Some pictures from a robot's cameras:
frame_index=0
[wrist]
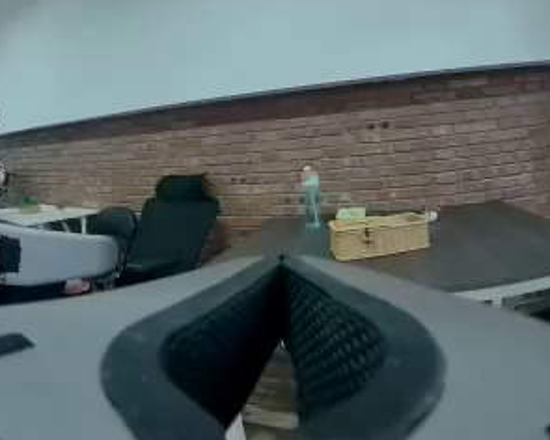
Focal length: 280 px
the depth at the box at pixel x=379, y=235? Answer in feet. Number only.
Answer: 2.8
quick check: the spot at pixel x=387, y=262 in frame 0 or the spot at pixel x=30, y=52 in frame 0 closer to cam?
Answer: spot at pixel x=387, y=262 in frame 0
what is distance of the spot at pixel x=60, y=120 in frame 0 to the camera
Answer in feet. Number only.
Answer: 6.0
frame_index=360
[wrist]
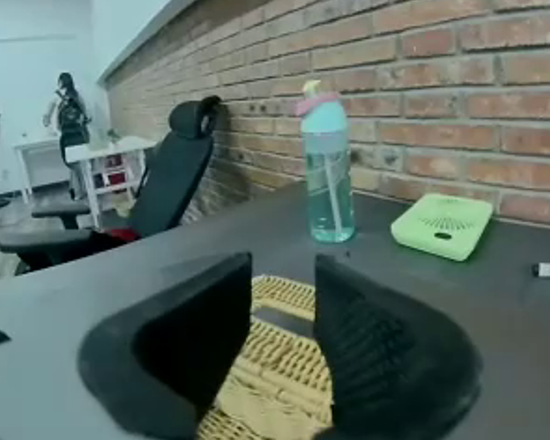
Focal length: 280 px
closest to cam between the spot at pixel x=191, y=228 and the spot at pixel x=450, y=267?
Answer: spot at pixel x=450, y=267
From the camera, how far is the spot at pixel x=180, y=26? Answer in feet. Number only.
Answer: 3.6
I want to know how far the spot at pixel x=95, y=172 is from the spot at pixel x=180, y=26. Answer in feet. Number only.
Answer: 3.7
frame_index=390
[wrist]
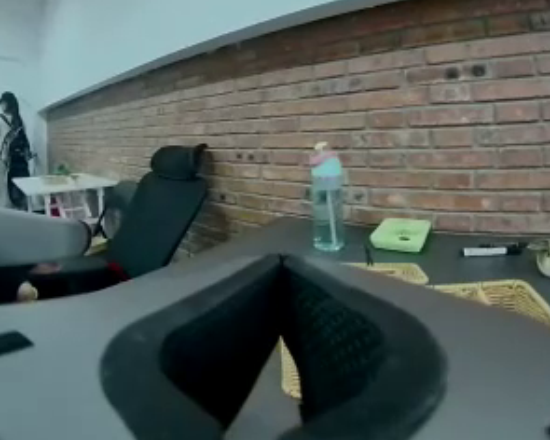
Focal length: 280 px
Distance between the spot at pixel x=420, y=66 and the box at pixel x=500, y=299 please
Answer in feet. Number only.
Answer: 2.1
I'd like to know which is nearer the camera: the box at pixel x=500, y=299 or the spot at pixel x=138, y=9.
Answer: box at pixel x=500, y=299
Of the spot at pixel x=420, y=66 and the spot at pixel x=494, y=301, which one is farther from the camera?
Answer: spot at pixel x=420, y=66
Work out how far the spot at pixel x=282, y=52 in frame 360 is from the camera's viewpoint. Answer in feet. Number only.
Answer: 2.3
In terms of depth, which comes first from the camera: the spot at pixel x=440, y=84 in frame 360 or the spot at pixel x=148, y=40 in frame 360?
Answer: spot at pixel x=440, y=84 in frame 360
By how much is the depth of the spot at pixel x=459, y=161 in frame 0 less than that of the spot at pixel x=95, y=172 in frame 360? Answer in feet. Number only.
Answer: 1.5
